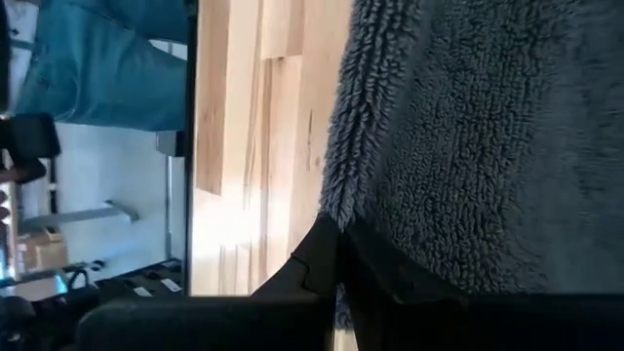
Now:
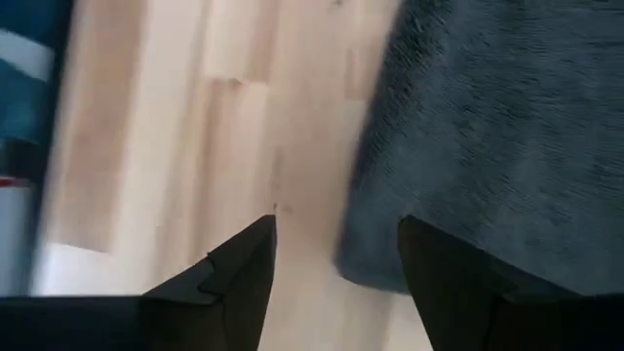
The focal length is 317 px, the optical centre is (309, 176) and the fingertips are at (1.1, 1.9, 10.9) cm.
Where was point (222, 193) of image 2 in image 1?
[276, 150]
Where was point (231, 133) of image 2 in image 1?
[279, 101]
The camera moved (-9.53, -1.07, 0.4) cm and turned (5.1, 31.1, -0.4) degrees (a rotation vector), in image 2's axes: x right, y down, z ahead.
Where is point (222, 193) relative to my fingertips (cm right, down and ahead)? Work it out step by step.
In image 1: (276, 150)
Lens distortion: small
Without the rotation = (276, 150) rotated by (-5.1, -31.1, 0.4) degrees = (70, 175)
Disparity in x = 70 - 222 = -152 px
Pixels from centre = 70 - 309 = -239 px
Depth = (focal length * move right - pixels from centre * move ahead) / disparity = (317 * (-9.53) - (-239) * 0.4) / (-152) = (-3021.01 - (-95.6)) / (-152) = -2925.41 / (-152) = 19.2 cm
Right of the camera = (x - centre x) * depth / focal length = (222 - 309) * 19.2 / 317 = -5.3 cm
Down from the camera = (y - centre y) * depth / focal length = (193 - 176) * 19.2 / 317 = 1.0 cm
From the fingertips = (right, down, depth) - fingertips = (-5.3, 1.0, 19.2) - (1.1, 1.9, 10.9) = (-6.4, -0.9, 8.3) cm
If I closed now, would that point be between the fingertips? no
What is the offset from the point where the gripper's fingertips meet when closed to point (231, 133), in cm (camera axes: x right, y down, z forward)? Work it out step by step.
In image 1: (279, 101)
Lens distortion: small
Without the rotation = (279, 101) rotated by (-5.1, -31.1, 0.4) degrees = (78, 116)
Disparity in x = 78 - 231 = -153 px
Pixels from centre = 78 - 309 = -231 px
Depth = (focal length * move right - pixels from centre * move ahead) / disparity = (317 * (-9.53) - (-231) * 0.4) / (-153) = (-3021.01 - (-92.4)) / (-153) = -2928.61 / (-153) = 19.1 cm
Right of the camera = (x - centre x) * depth / focal length = (231 - 309) * 19.1 / 317 = -4.7 cm
Down from the camera = (y - centre y) * depth / focal length = (133 - 176) * 19.1 / 317 = -2.6 cm
From the fingertips = (right, down, depth) - fingertips = (-4.7, -2.6, 19.1) - (1.1, 1.9, 10.9) = (-5.8, -4.5, 8.2) cm
If I closed now, would that point be between the fingertips? no
